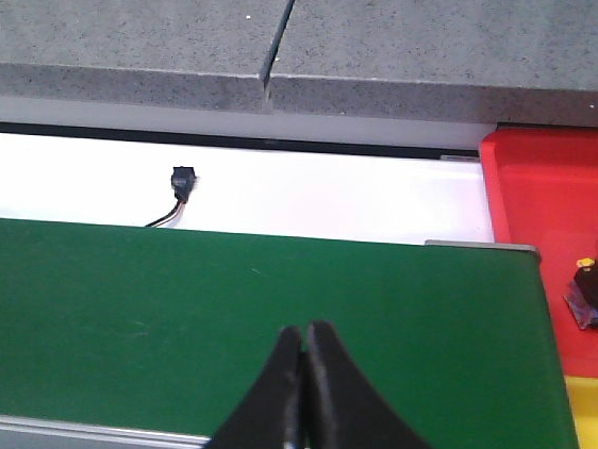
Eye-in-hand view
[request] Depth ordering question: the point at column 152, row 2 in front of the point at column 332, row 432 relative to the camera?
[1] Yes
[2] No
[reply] [2]
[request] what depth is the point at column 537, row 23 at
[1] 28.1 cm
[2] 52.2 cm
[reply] [2]
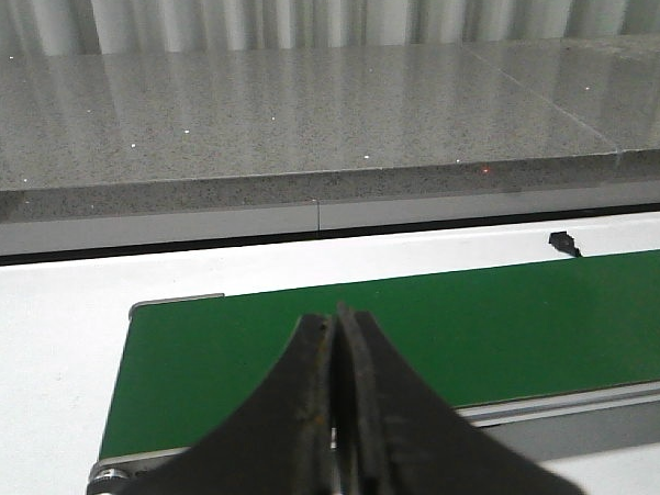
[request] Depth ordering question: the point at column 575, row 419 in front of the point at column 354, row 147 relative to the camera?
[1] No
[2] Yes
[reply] [2]
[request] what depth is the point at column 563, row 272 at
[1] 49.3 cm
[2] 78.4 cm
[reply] [1]
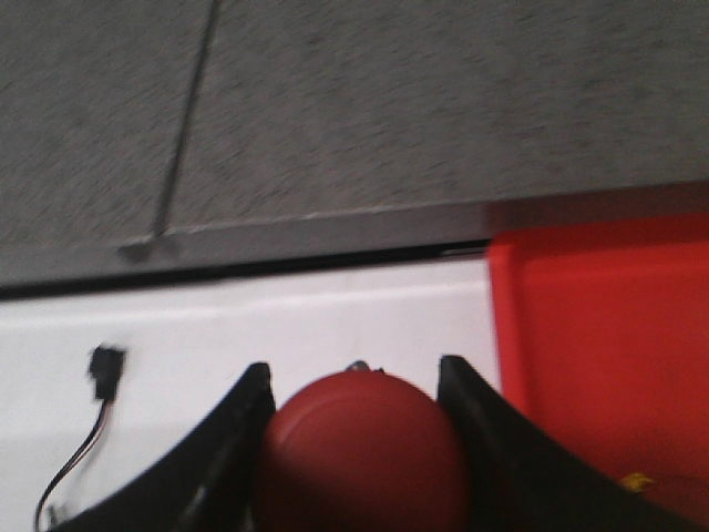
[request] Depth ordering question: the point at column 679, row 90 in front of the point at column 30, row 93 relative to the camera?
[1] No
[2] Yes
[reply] [2]
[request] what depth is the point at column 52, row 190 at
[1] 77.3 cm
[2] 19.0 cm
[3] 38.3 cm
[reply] [3]
